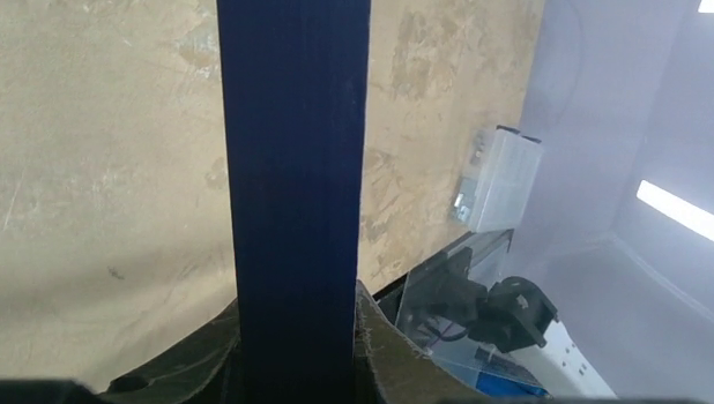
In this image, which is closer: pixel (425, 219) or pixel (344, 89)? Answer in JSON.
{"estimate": "pixel (344, 89)"}
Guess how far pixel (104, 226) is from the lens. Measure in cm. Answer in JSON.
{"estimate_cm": 26.7}
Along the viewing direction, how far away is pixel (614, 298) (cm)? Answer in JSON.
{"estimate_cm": 84.7}
